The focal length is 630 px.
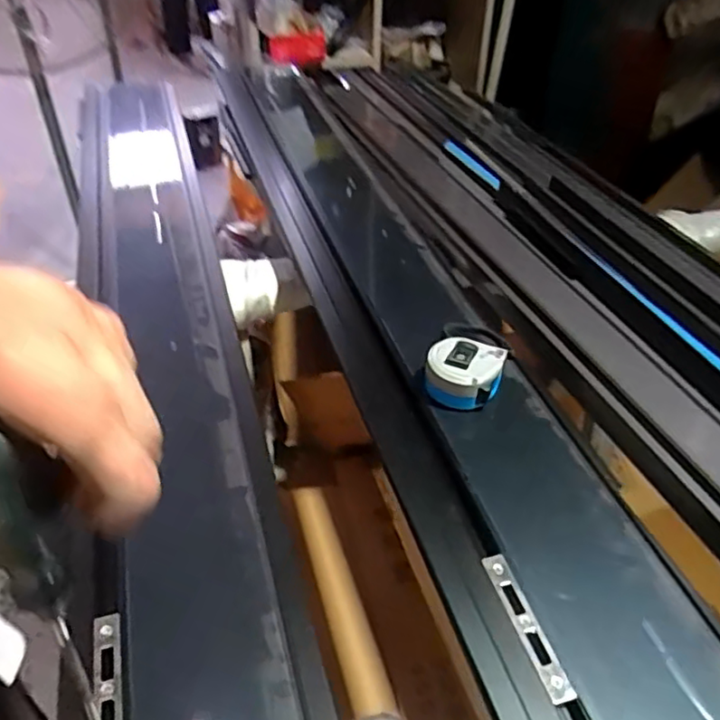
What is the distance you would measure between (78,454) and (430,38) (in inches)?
70.13

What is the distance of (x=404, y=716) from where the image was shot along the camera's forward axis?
1.093m

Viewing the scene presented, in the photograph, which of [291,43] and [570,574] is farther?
[291,43]

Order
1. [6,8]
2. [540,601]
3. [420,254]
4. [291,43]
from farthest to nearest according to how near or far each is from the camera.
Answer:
[6,8]
[291,43]
[420,254]
[540,601]

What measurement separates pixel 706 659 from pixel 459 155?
0.882 metres

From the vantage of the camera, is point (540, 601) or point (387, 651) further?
point (387, 651)

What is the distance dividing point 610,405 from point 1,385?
1.797ft

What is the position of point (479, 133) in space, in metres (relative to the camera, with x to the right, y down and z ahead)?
(0.230, -0.429, 1.213)

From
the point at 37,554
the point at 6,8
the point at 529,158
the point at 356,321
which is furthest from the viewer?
the point at 6,8

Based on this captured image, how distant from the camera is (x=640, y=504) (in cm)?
55.9

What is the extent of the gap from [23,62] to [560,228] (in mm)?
1666

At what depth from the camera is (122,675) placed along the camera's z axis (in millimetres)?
412

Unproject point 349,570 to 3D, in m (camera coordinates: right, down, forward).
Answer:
(-0.022, 0.457, 1.344)

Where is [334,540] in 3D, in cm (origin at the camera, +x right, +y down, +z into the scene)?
(-5.6, 40.2, 138.4)

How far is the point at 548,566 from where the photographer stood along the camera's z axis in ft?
1.450

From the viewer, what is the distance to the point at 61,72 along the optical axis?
183.1 centimetres

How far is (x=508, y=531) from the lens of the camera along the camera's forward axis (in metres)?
0.467

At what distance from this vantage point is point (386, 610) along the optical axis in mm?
1249

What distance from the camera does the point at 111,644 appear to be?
17.06 inches

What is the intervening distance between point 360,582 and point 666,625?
3.227 feet

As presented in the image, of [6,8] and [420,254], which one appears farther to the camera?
[6,8]

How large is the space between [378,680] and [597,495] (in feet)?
2.737

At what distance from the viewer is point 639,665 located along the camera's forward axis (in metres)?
0.389
